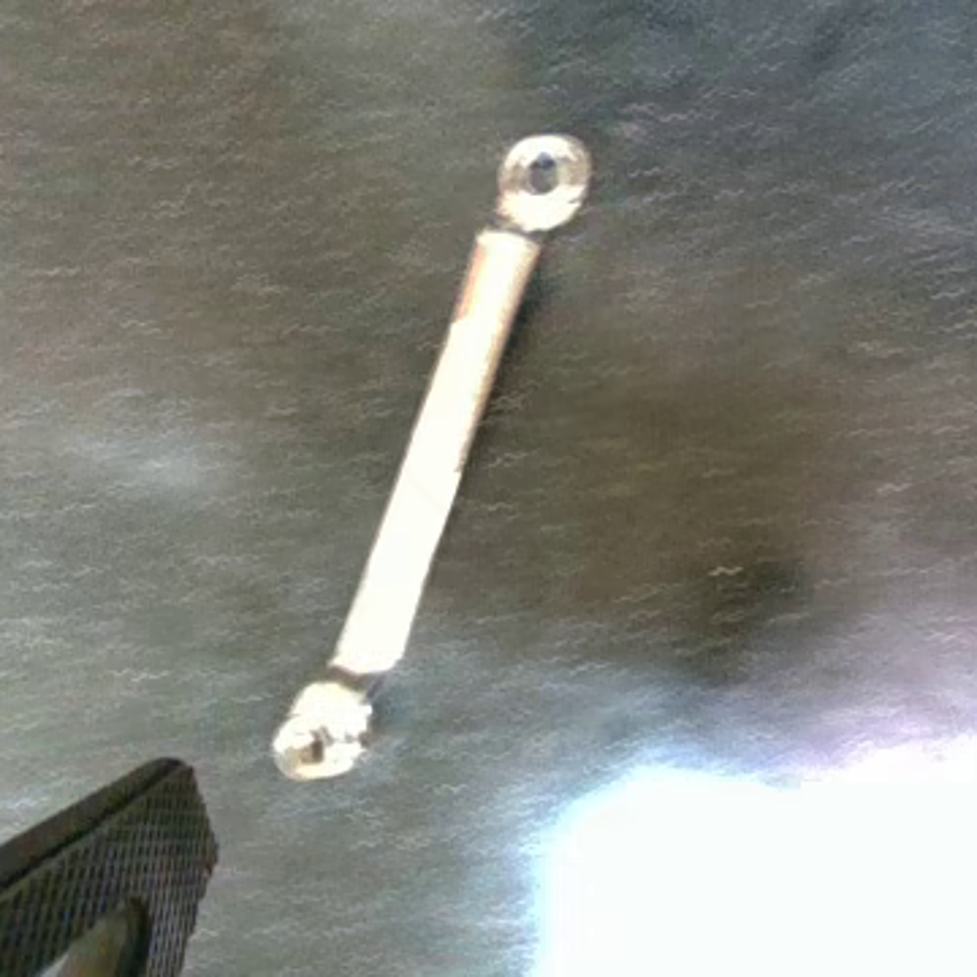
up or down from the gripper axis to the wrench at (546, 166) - Up.
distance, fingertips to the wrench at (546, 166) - 221 millimeters.
